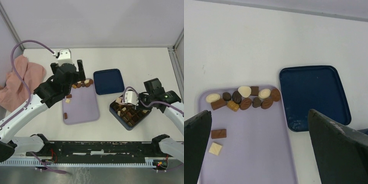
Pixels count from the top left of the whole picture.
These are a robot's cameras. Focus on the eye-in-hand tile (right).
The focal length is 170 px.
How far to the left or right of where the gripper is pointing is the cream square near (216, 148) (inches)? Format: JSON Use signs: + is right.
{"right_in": -4.1}
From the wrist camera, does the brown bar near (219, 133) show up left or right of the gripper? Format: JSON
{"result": "left"}
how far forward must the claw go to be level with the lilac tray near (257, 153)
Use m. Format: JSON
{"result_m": 0.061}
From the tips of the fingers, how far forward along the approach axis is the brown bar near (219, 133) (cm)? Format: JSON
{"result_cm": 9.6}
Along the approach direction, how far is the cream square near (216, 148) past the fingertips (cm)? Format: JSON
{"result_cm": 6.4}
